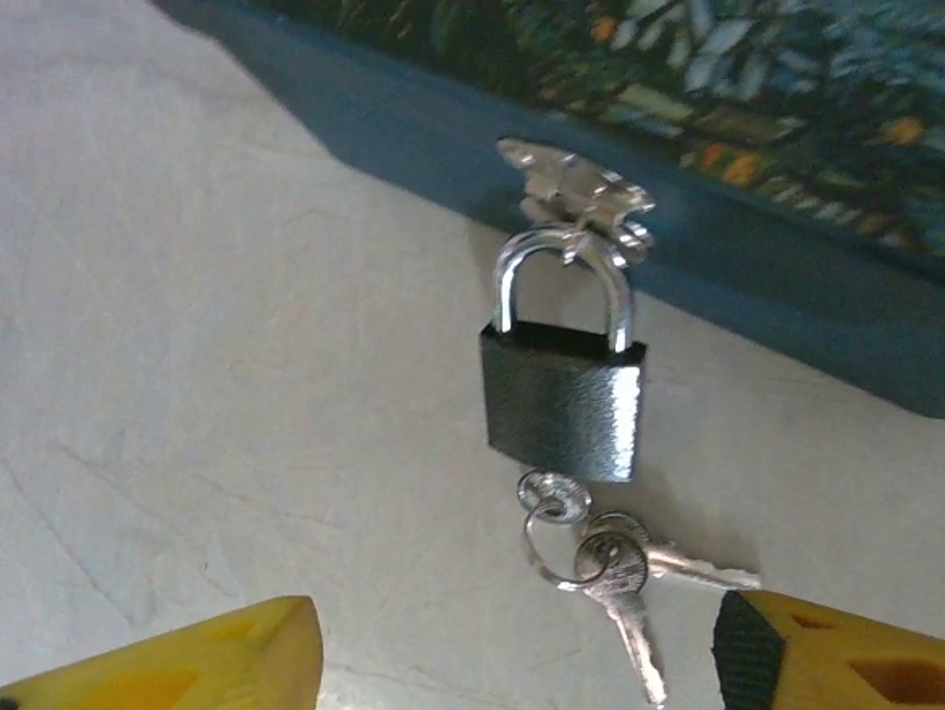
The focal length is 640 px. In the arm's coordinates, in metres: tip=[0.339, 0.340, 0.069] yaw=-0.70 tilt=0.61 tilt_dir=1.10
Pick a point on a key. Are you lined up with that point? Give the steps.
Key: pixel (553, 497)
Going straight down, the gripper lands at: (555, 574)
Offset right in the image ≈ -0.001 m
Offset up in the image ≈ 0.018 m
Image right, in the arm's axes = (cos(yaw), sin(yaw)) = (cos(-0.70), sin(-0.70)) = (0.765, -0.644)
Image up, in the arm's axes = (-sin(yaw), cos(yaw)) = (0.644, 0.765)
Move = offset right × image right + offset up × image up = -0.001 × (0.765, -0.644) + 0.018 × (0.644, 0.765) = (0.011, 0.014) m
Target = tip + move = (0.339, 0.340) + (0.011, 0.014) = (0.350, 0.354) m
Length of the move = √(0.011² + 0.014²) = 0.018 m
Lined up (within 0.02 m)? 0.018 < 0.02, so yes
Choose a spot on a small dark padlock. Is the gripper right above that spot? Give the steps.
Small dark padlock: pixel (564, 400)
Going straight down, the gripper lands at: (555, 574)
Offset right in the image ≈ 0.005 m
Offset up in the image ≈ 0.036 m
Image right, in the arm's axes = (cos(yaw), sin(yaw)) = (cos(-0.70), sin(-0.70)) = (0.765, -0.644)
Image up, in the arm's axes = (-sin(yaw), cos(yaw)) = (0.644, 0.765)
Move = offset right × image right + offset up × image up = 0.005 × (0.765, -0.644) + 0.036 × (0.644, 0.765) = (0.027, 0.024) m
Target = tip + move = (0.339, 0.340) + (0.027, 0.024) = (0.366, 0.364) m
Length of the move = √(0.027² + 0.024²) = 0.036 m
Lined up (within 0.02 m)? 0.036 ≥ 0.02, so no
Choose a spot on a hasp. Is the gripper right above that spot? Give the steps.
Hasp: pixel (577, 193)
Going straight down, the gripper lands at: (555, 574)
Offset right in the image ≈ 0.010 m
Offset up in the image ≈ 0.064 m
Image right, in the arm's axes = (cos(yaw), sin(yaw)) = (cos(-0.70), sin(-0.70)) = (0.765, -0.644)
Image up, in the arm's axes = (-sin(yaw), cos(yaw)) = (0.644, 0.765)
Move = offset right × image right + offset up × image up = 0.010 × (0.765, -0.644) + 0.064 × (0.644, 0.765) = (0.049, 0.043) m
Target = tip + move = (0.339, 0.340) + (0.049, 0.043) = (0.388, 0.383) m
Length of the move = √(0.049² + 0.043²) = 0.065 m
Lined up (within 0.02 m)? 0.065 ≥ 0.02, so no
